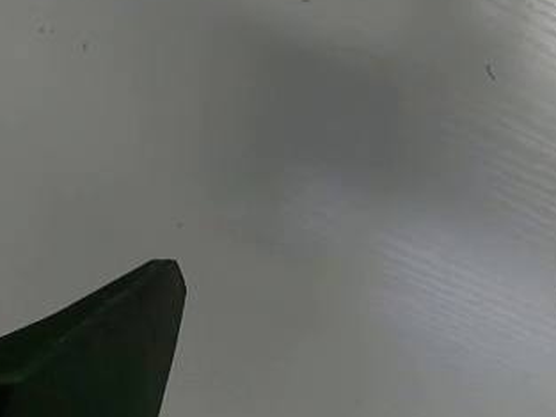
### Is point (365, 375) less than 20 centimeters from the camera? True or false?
false

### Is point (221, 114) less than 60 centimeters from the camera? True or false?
true

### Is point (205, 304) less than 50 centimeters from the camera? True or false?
true

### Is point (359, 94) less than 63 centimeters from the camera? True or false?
true

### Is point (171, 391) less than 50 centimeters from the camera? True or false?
true

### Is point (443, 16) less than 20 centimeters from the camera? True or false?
false

